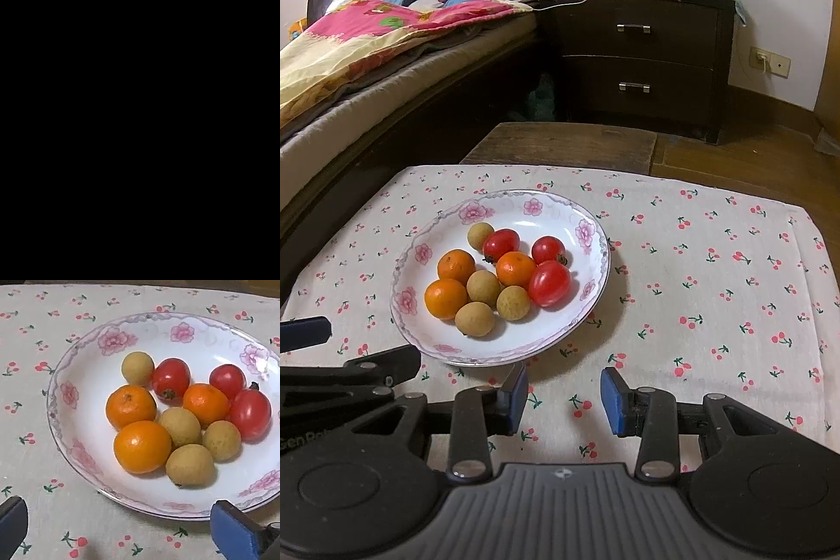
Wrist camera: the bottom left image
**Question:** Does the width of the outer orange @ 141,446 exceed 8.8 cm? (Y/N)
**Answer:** N

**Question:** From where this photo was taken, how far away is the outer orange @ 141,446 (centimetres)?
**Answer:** around 22.6 cm

